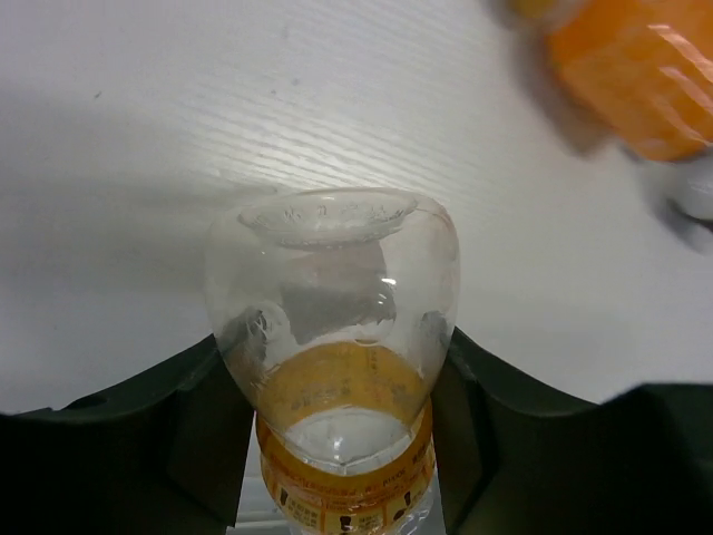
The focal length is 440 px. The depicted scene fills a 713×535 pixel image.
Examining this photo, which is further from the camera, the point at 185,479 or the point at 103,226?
the point at 103,226

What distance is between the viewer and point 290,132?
7.35 inches

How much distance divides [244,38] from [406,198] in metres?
0.099

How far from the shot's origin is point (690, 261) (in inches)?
12.19

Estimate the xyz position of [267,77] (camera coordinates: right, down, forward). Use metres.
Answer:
(-0.038, -0.081, 0.178)

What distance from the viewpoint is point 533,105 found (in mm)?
230

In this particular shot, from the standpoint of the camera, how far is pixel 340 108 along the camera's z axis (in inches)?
7.57

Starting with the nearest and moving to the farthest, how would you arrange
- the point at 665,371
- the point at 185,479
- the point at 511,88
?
the point at 185,479
the point at 511,88
the point at 665,371

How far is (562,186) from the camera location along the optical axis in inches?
9.83

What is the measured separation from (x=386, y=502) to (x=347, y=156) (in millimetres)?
143

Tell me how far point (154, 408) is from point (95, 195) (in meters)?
0.127

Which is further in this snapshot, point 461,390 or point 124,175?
point 124,175

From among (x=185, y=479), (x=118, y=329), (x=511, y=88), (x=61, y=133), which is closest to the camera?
(x=185, y=479)

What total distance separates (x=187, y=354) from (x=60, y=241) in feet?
0.331

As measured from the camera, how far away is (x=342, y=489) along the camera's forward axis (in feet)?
0.349

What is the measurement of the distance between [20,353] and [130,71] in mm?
117

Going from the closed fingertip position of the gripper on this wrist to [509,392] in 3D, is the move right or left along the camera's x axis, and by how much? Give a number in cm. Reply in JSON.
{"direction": "right", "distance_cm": 3.3}

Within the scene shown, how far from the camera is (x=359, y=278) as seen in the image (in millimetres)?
212

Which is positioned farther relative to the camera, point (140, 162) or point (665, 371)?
point (665, 371)

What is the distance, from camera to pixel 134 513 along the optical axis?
0.069 metres

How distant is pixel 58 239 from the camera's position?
164mm

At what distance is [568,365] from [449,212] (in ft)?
0.474

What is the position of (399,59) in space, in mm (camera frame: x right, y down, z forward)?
(18, -97, 197)

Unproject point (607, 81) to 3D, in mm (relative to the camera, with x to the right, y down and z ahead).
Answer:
(112, -87, 195)

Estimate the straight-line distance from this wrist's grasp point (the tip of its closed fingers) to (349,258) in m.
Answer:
0.064

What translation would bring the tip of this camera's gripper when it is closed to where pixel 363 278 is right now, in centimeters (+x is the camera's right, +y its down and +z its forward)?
(0.8, -1.4, 6.4)

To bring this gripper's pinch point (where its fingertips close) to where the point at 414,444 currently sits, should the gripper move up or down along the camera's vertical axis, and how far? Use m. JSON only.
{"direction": "down", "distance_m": 0.029}
